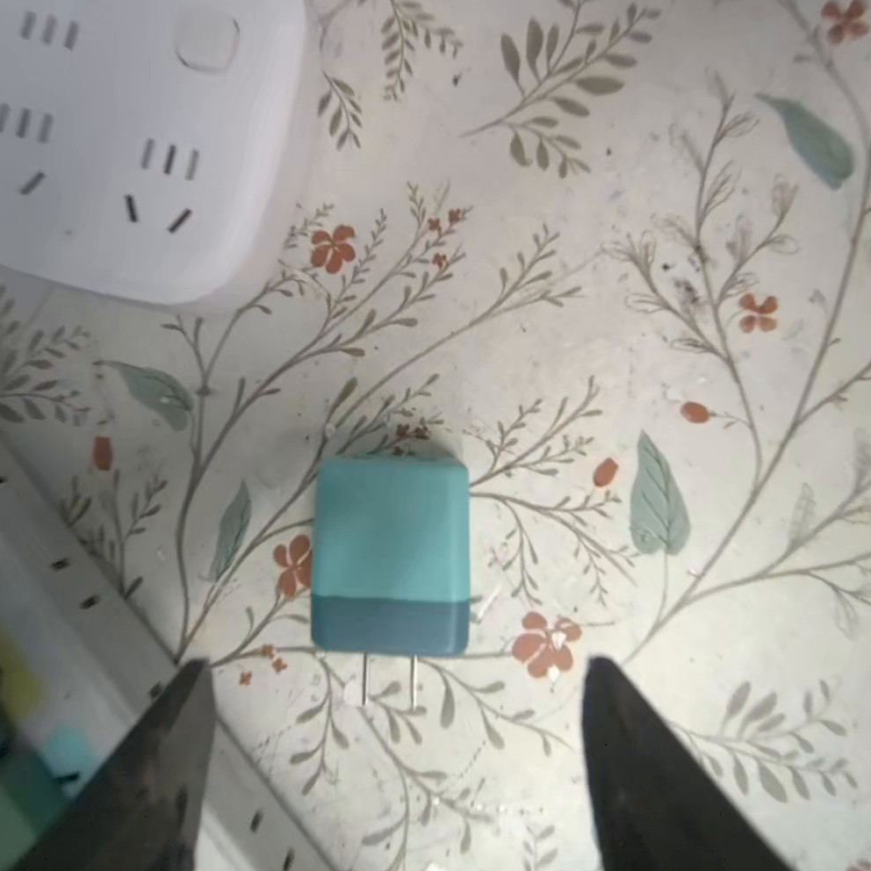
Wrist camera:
Which item needs only a narrow doorway for the arm to carry it through, the teal plug or the square white socket block at (116,102)? Answer in JSON.
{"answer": "the teal plug"}
If a gripper can open just wide enough to grasp the teal plug, can it open wide enough to grasp the square white socket block at (116,102)? Answer in JSON.
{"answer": "no"}
Someone told to hand over the left one of the square white socket block at (116,102) and the teal plug, as seen in this photo, gives the square white socket block at (116,102). Was that wrong? Answer in JSON.
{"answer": "no"}
